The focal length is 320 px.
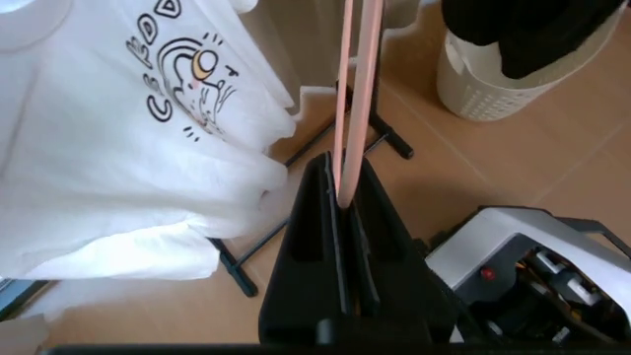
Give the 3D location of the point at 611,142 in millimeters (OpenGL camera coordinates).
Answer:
(985, 131, -1074)

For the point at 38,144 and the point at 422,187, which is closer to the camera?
the point at 38,144

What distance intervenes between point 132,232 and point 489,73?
126.9cm

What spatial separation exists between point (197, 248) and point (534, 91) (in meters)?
0.954

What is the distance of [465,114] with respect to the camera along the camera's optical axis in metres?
1.107

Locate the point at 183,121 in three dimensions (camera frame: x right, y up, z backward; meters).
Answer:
(-0.169, 0.075, -0.402)

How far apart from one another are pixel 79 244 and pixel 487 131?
48.00 inches

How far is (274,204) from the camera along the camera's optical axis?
120.3 centimetres

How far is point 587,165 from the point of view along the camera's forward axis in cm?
107.2

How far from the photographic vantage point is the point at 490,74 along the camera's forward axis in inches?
45.90

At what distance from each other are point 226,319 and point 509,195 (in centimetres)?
107.9

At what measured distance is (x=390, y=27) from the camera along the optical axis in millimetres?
1238

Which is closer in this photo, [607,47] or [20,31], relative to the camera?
[20,31]

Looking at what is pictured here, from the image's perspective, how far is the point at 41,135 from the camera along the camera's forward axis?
0.222m

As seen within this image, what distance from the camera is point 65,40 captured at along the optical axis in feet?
0.823

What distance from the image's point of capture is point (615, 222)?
102.7 cm

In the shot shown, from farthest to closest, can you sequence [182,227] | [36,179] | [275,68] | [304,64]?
[304,64] → [275,68] → [182,227] → [36,179]

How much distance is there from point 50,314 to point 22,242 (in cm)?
150.3

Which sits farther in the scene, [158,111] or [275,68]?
[275,68]

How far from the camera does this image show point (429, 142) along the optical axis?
116.3cm

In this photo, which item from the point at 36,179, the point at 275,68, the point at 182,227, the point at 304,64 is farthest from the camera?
the point at 304,64

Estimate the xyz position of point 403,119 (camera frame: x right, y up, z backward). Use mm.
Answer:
(321, 228, -1196)

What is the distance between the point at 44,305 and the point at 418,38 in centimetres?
186.7
